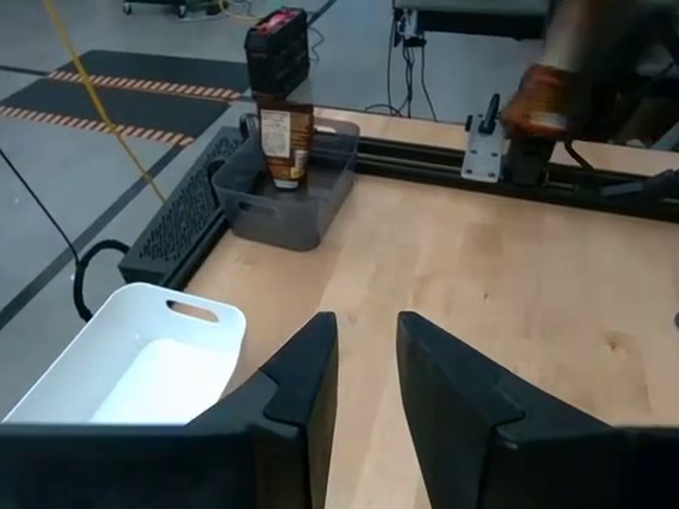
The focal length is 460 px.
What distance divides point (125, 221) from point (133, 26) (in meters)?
2.757

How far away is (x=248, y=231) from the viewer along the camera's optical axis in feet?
1.900

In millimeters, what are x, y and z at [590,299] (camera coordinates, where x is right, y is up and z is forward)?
(277, -49, 513)

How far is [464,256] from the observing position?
1.852ft

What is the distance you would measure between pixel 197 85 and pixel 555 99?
2.944 m

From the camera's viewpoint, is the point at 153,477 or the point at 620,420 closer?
the point at 153,477

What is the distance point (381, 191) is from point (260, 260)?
0.688 feet

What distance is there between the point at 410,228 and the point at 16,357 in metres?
1.480

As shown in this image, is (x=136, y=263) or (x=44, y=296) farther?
(x=44, y=296)

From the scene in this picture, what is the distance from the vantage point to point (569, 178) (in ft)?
2.118

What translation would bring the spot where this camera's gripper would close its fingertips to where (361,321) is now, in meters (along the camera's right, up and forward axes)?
(0.017, -0.052, 0.386)

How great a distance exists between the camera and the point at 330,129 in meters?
0.657

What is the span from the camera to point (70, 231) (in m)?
1.905

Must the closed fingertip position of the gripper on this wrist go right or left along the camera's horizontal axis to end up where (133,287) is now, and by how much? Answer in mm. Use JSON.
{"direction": "left", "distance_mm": 200}

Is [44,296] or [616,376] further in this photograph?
[44,296]

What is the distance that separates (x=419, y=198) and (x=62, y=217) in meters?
1.882

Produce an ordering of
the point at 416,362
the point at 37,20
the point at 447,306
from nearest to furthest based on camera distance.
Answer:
the point at 416,362 → the point at 447,306 → the point at 37,20

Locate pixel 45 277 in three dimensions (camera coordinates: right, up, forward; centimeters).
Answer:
(-112.7, -9.0, 170.7)

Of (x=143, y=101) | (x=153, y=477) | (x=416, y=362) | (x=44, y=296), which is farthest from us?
(x=143, y=101)

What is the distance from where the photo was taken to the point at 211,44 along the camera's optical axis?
3.446 m

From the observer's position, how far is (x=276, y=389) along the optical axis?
0.220ft

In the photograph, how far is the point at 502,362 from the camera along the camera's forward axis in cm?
45.6

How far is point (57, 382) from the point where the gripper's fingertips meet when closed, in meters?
0.365

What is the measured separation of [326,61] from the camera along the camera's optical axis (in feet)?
10.090

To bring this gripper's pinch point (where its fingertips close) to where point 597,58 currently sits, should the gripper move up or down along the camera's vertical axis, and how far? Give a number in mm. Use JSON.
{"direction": "up", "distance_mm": 160}

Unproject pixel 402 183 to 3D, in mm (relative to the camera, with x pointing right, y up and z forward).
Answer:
(92, 105, 678)

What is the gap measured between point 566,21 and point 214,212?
1.480 feet
